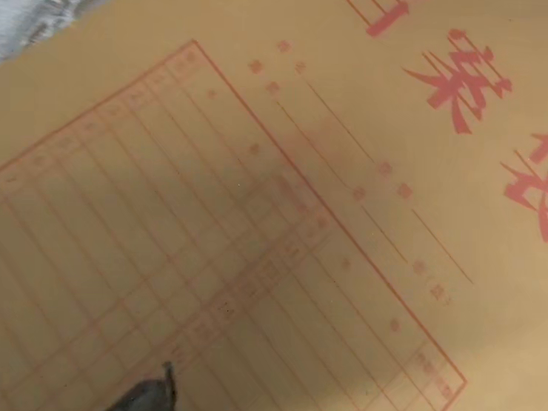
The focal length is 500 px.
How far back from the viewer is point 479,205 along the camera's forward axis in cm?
19.9

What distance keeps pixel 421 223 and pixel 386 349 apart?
47mm

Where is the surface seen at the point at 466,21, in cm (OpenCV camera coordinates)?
(8.9, -8.0, 21.1)

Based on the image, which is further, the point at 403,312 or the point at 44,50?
the point at 44,50

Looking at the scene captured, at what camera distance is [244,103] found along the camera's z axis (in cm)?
21.3

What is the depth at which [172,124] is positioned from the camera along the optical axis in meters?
0.213

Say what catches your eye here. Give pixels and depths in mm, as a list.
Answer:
- file bag (241, 169): 208 mm

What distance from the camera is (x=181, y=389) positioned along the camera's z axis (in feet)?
0.649

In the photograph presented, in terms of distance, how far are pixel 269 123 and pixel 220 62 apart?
0.032 meters

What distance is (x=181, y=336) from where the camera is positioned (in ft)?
0.658

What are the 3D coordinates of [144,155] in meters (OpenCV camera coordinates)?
(-0.047, -0.020, 0.211)

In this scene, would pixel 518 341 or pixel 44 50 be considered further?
pixel 44 50

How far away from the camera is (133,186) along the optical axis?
210 mm

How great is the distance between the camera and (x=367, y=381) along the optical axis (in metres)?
0.193

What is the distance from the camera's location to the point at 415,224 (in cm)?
20.0

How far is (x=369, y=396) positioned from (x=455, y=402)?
0.109 feet

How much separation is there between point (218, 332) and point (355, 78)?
10.8 cm

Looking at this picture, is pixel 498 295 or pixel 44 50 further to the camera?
pixel 44 50
